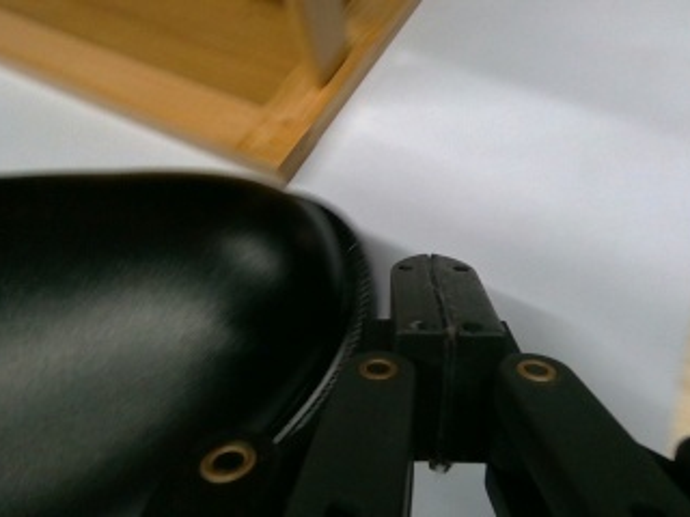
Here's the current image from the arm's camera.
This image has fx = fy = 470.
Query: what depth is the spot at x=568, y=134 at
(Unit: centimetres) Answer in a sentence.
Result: The spot at x=568, y=134 lies at roughly 15.4 centimetres from the camera.
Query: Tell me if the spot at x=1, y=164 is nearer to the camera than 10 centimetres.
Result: No.
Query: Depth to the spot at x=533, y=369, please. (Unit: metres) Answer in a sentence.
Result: The z-distance from the camera to the spot at x=533, y=369 is 0.069 metres.
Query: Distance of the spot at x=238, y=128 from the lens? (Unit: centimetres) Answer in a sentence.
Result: The range from the camera to the spot at x=238, y=128 is 16.8 centimetres.
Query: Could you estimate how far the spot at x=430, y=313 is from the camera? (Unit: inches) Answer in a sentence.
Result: Measured from the camera, the spot at x=430, y=313 is 3.2 inches away.
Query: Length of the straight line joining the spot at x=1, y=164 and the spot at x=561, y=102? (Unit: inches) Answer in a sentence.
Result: The spot at x=1, y=164 and the spot at x=561, y=102 are 8.2 inches apart.
